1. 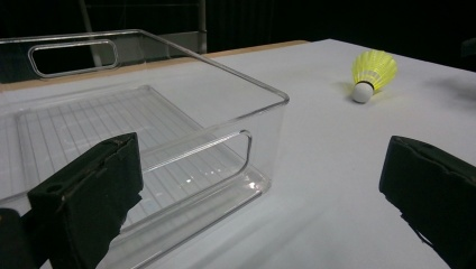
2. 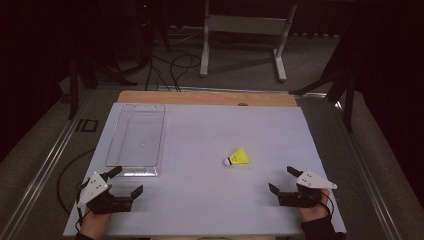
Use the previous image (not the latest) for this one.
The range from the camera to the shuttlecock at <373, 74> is 14 inches.
